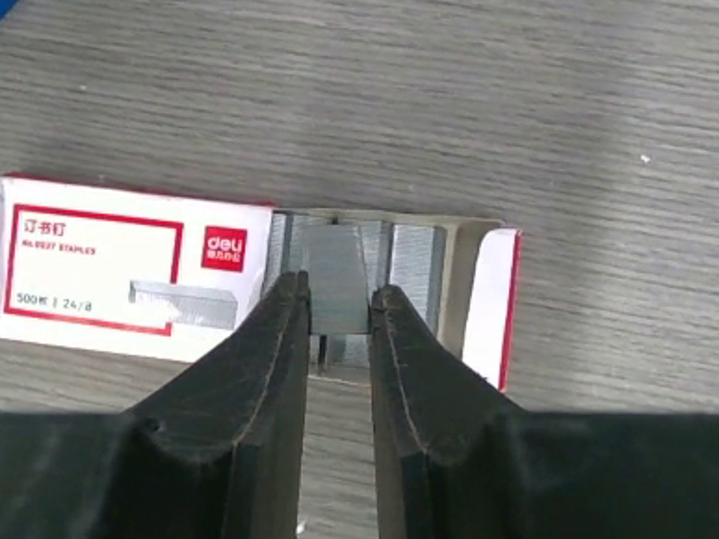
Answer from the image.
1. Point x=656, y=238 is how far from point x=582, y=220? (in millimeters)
18 millimeters
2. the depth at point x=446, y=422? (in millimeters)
79 millimeters
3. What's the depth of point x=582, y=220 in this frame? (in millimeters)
174 millimeters
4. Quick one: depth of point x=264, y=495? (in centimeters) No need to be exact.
7 centimeters
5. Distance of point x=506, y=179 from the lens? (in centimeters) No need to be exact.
17 centimeters
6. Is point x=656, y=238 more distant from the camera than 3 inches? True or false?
True
